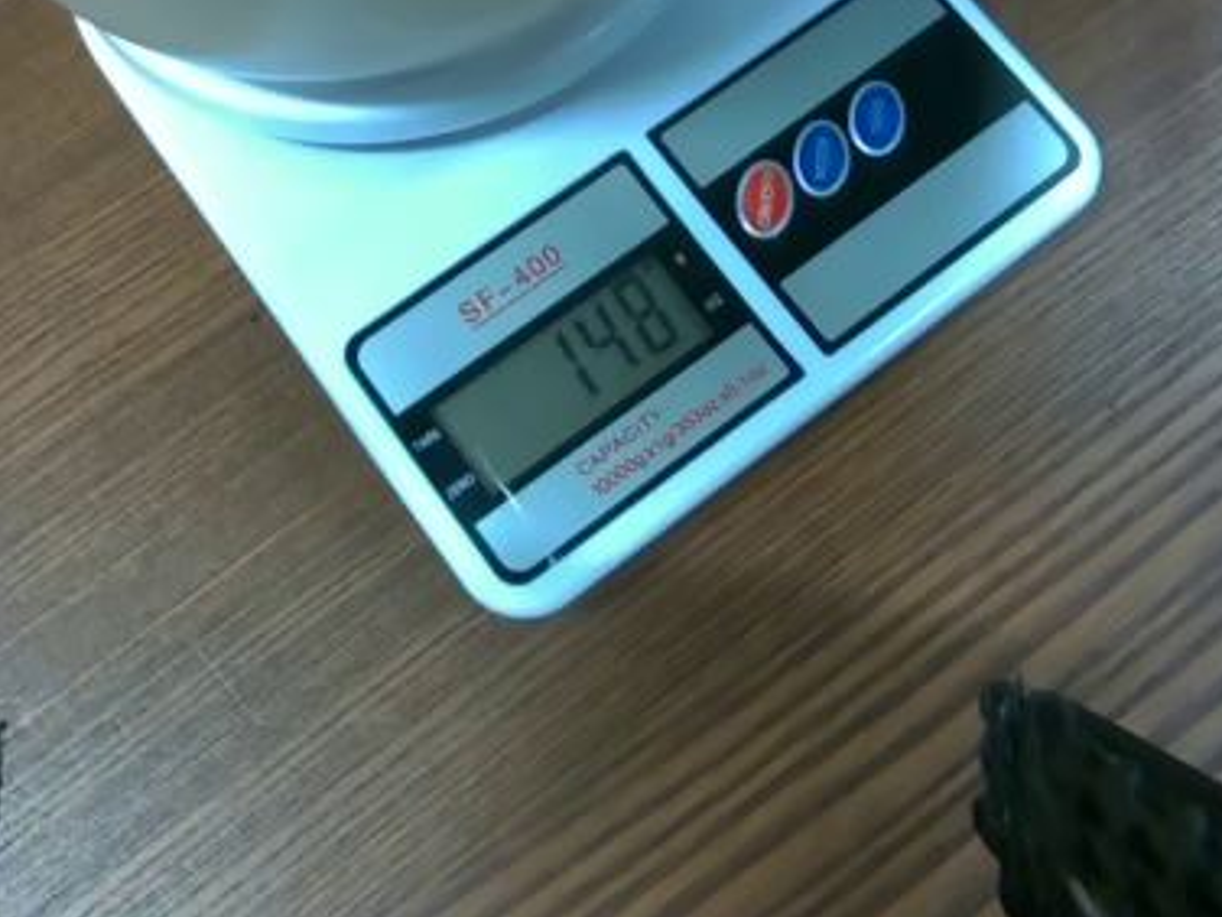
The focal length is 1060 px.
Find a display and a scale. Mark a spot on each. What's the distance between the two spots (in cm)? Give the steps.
Display: pixel (615, 339), depth ≈ 19.8 cm
Scale: pixel (586, 284), depth ≈ 20.0 cm
Difference in the image plane ≈ 1.2 cm
Depth difference = 20.0 - 19.8 = 0.2 cm
Distance = sqrt(difference in the image plane^2 + depth difference^2) = sqrt(1.2^2 + 0.2^2) = 1.2 cm
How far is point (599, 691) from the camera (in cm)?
19.7
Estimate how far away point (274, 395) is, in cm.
22.0
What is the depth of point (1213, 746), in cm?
18.8
